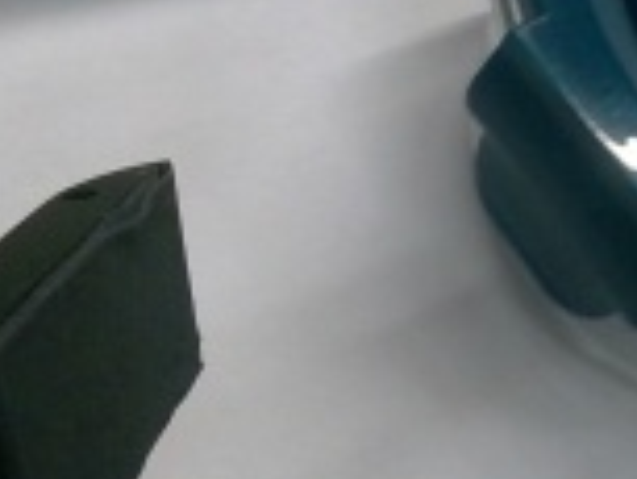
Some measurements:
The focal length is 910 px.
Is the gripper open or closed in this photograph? This cannot be determined with certainty, as only one finger appears to be visible.
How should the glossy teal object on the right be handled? It should be held gently but securely, so that its shiny surface is not scratched.
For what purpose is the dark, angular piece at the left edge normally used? It appears to be a gripper finger, which is normally used for grasping and holding objects.
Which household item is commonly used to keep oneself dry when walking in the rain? An umbrella.
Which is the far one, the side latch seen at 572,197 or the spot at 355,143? the spot at 355,143
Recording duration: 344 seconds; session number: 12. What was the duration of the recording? The recording lasted 344 seconds.
